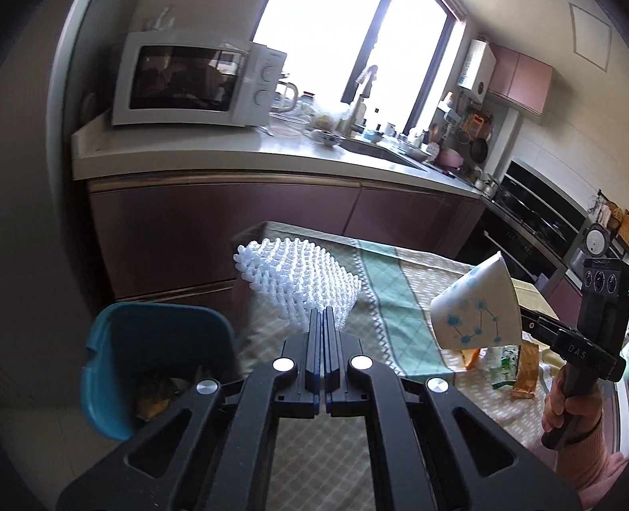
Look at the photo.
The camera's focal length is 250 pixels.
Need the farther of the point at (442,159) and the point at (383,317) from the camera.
the point at (442,159)
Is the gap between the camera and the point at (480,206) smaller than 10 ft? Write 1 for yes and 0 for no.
1
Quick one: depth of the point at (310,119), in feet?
3.3 ft
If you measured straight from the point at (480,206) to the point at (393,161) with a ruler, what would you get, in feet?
2.8 ft
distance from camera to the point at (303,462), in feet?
0.5 ft
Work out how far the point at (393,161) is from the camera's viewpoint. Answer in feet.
4.2 ft
